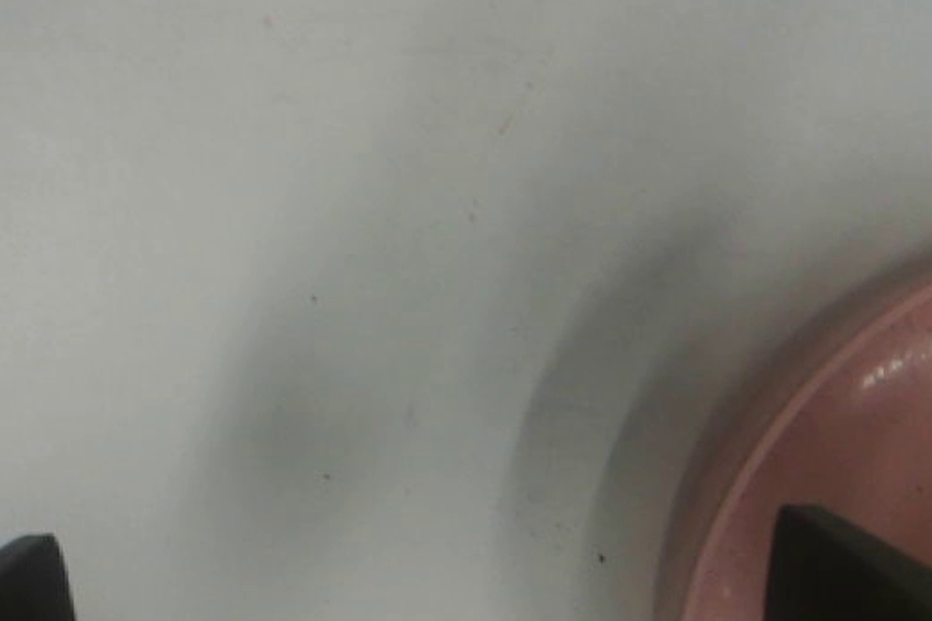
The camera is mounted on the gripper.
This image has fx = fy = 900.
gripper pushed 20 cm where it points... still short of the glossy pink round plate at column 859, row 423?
nope

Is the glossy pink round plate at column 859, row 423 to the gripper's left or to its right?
right

